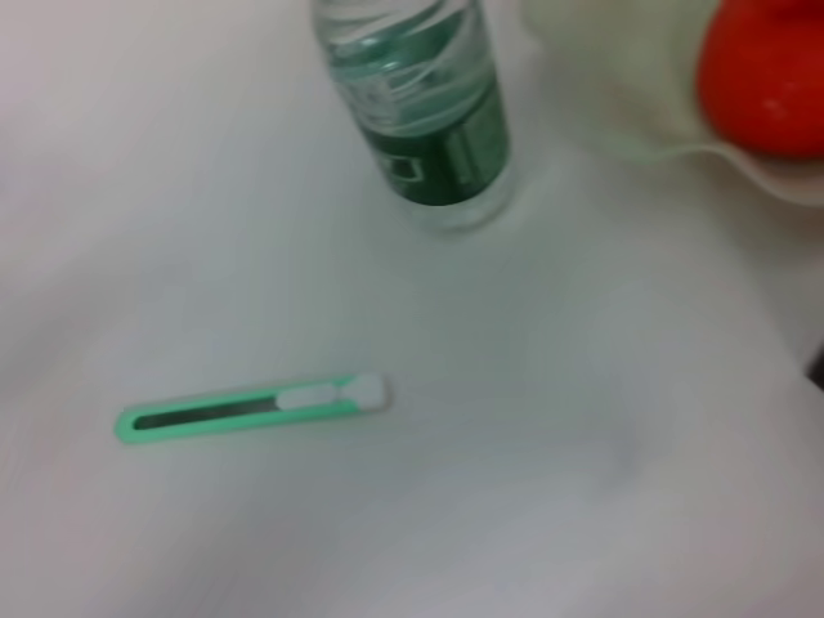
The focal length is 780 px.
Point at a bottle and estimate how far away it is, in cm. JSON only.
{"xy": [425, 103], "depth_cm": 27.4}
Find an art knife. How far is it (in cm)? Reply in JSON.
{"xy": [251, 408], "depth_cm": 34.4}
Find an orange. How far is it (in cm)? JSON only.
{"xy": [767, 63], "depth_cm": 30.2}
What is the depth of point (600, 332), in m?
0.328
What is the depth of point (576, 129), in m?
0.369
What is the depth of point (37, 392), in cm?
38.3
